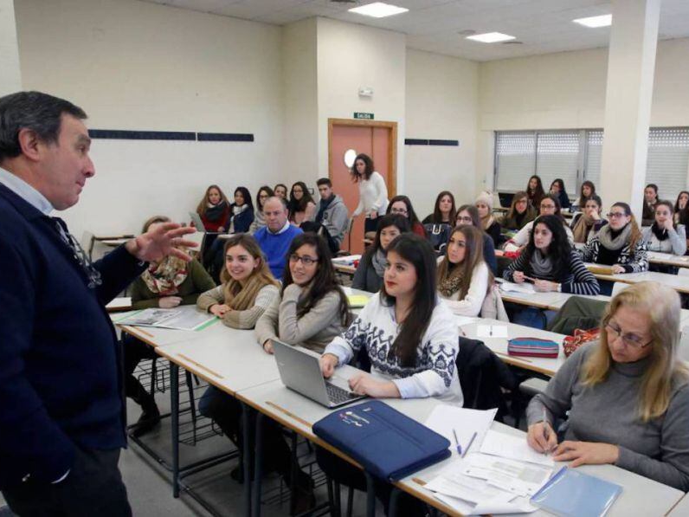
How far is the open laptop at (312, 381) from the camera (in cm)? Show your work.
Opposite edges: (273, 354), (362, 399)
Real size: about 39.0 cm
Size in pixels = sqrt((362 - 273)^2 + (399 - 354)^2) = 100 px
Focal length: about 570 px
Distance from the camera = focal length * real size / size in pixels = 570 * 39.0 / 100 = 222.3 cm
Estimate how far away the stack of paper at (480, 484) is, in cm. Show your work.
Opposite edges: (423, 486), (538, 509)
Real size: about 34.0 cm
Size in pixels = sqrt((538 - 423)^2 + (509 - 486)^2) = 117 px
Distance from the camera = focal length * real size / size in pixels = 570 * 34.0 / 117 = 165.6 cm
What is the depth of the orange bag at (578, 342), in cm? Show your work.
Opposite edges: (563, 351), (598, 329)
Real size: about 21.4 cm
Size in pixels = sqrt((598 - 563)^2 + (351 - 329)^2) = 41 px
Distance from the camera = focal length * real size / size in pixels = 570 * 21.4 / 41 = 297.5 cm
